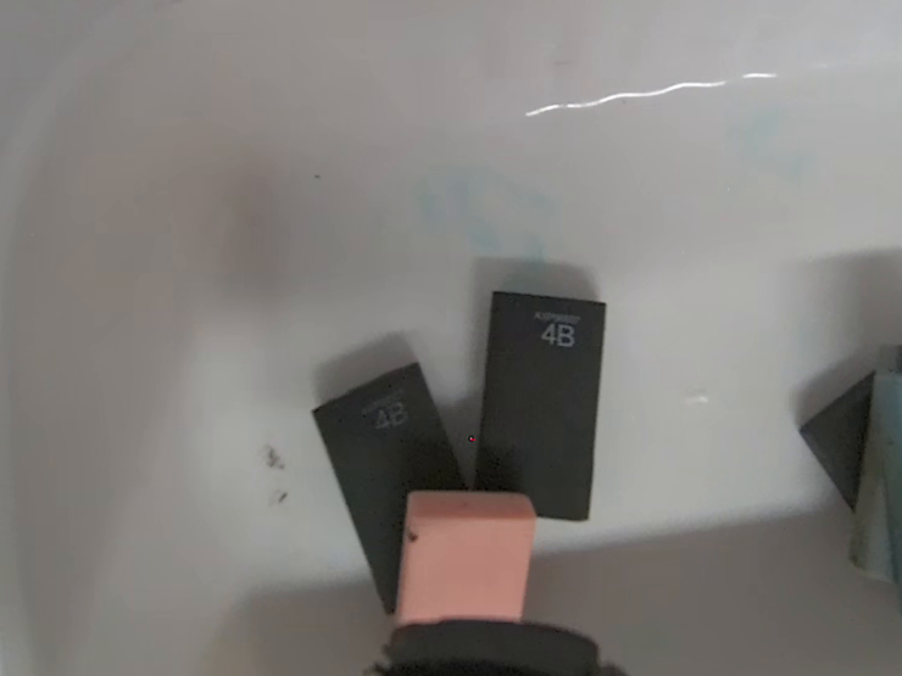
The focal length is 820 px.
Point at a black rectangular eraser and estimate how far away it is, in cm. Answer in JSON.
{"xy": [545, 336], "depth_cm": 17.7}
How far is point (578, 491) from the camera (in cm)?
17.6
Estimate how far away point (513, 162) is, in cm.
19.0
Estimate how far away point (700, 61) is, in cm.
18.2
